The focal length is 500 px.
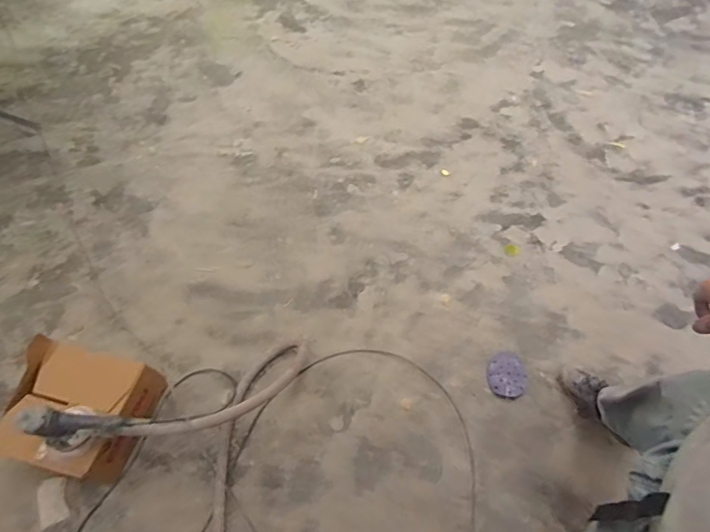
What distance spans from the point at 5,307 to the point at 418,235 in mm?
1499

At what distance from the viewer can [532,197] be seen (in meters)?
1.861

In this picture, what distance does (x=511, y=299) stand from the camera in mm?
1617

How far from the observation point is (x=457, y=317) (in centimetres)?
163.0

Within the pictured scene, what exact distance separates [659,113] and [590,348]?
46.73 inches

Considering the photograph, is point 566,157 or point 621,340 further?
point 566,157

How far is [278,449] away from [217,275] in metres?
0.702

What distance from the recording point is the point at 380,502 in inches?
55.99

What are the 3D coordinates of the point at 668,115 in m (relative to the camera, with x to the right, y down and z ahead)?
(1.359, -0.655, 2.032)

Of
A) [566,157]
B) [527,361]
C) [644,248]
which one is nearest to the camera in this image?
[527,361]

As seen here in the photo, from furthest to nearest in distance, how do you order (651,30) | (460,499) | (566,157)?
(651,30), (566,157), (460,499)

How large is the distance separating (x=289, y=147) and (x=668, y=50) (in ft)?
6.084

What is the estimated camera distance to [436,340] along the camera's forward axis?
161.7cm

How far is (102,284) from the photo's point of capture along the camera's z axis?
1.912 meters

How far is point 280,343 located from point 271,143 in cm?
95.8

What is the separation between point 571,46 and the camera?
2.260 meters

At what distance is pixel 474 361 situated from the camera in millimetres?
1571

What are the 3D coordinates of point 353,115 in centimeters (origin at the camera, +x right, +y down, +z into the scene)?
(-0.1, -66.4, 219.3)

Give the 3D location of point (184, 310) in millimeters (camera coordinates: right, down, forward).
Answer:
(-610, 161, 1864)

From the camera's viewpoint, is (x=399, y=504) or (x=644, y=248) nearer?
(x=399, y=504)

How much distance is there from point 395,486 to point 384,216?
0.934 metres

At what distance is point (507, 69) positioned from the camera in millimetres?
2223

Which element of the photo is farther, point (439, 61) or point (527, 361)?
point (439, 61)
